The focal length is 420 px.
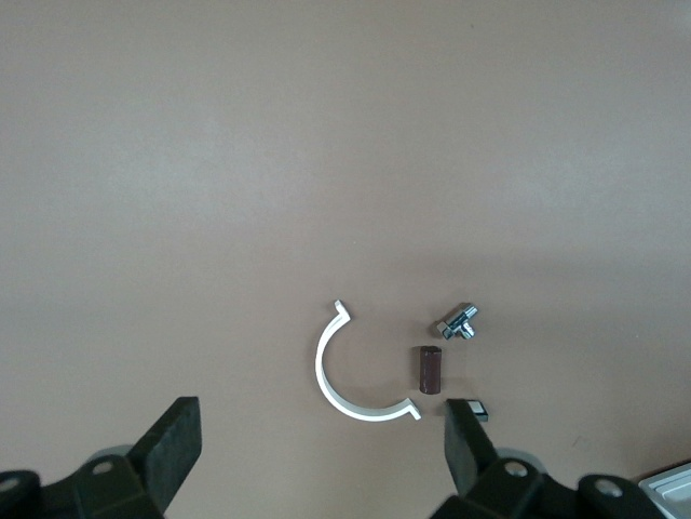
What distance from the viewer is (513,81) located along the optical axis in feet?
1.791

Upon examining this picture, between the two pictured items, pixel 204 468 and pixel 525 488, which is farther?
pixel 204 468

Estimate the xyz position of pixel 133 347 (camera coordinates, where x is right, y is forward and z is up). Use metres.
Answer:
(-0.299, 0.578, -0.116)

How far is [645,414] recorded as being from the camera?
2.001ft

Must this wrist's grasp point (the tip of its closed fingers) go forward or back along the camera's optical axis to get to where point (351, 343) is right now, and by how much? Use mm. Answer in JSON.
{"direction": "forward", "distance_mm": 419}

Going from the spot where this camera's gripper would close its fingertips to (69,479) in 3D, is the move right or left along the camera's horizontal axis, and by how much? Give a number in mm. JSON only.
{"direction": "left", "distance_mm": 62}

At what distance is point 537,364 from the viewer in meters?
0.595

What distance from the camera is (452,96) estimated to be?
0.547 metres

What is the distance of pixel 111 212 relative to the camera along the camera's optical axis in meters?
0.554

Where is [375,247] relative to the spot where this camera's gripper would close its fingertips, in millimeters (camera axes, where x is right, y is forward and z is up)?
(46, 404, 85)

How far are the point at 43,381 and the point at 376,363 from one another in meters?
0.466

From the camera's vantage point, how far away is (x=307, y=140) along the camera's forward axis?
549mm

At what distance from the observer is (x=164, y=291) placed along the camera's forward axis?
0.569 metres

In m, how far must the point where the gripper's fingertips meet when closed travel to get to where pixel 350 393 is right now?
0.445

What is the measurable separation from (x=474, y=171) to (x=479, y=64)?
5.41 inches

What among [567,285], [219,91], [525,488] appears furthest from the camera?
[567,285]

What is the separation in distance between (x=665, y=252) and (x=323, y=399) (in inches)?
20.58

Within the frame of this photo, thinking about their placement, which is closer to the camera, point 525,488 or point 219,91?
point 525,488

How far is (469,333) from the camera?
0.572m

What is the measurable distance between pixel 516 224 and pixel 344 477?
436 millimetres

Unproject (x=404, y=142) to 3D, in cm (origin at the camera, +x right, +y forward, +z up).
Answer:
(7.3, 55.2, 16.1)

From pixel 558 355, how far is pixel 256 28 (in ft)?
1.981

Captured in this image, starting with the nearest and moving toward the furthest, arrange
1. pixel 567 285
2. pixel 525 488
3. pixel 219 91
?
pixel 525 488 → pixel 219 91 → pixel 567 285

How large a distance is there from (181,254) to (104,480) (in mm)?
495

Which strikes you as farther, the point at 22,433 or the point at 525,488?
the point at 22,433

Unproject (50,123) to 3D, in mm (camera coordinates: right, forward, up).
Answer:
(-388, 539, 182)

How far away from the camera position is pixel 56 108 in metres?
0.537
